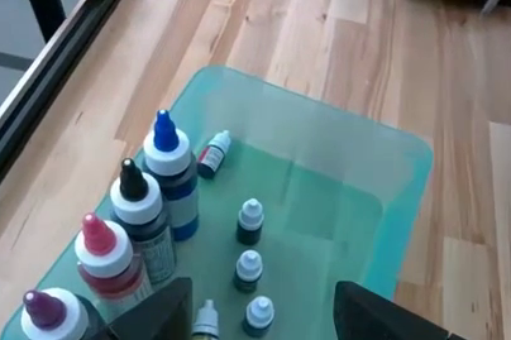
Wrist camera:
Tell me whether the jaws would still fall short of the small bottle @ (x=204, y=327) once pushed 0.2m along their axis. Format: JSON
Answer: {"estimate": false}
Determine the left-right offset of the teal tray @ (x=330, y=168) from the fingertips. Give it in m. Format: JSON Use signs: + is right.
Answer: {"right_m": 0.072}
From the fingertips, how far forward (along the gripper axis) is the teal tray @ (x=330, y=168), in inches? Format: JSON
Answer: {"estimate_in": 9.9}
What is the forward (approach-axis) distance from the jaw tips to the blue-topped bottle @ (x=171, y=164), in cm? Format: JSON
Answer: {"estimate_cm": 14.8}
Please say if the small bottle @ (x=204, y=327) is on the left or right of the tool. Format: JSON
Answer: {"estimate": "left"}
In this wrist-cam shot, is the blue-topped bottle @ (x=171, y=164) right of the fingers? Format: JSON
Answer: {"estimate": false}
